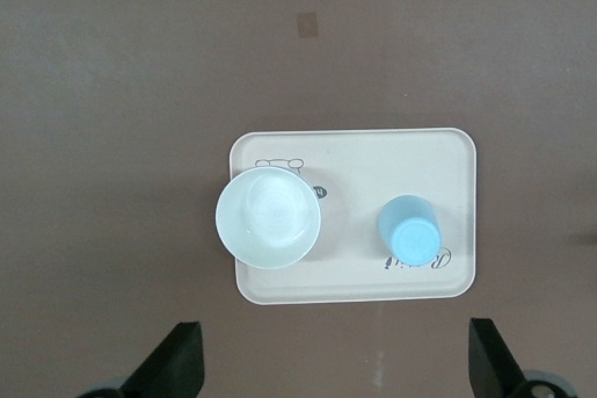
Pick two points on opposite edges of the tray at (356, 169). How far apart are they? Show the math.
True size: about 22.2 cm
Edge pixels: (352, 130), (356, 301)
Size in pixels = sqrt((356 - 352)^2 + (301 - 130)^2) = 171 px
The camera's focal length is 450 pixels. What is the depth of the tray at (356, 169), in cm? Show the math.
Distance from the camera = focal length * true size / size in pixels = 450 * 22.2 / 171 = 58.4 cm
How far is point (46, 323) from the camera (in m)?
0.574
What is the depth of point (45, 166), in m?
0.553
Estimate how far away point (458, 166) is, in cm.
57.2
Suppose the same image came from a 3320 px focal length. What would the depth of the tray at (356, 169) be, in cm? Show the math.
Distance from the camera = focal length * true size / size in pixels = 3320 * 22.2 / 171 = 431.0 cm
